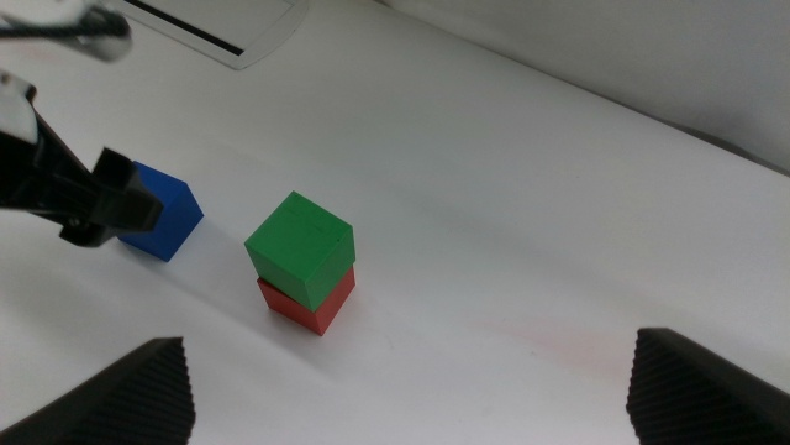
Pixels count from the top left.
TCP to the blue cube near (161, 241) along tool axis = 0.314 m
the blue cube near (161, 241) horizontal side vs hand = left
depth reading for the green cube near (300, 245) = 0.364 m
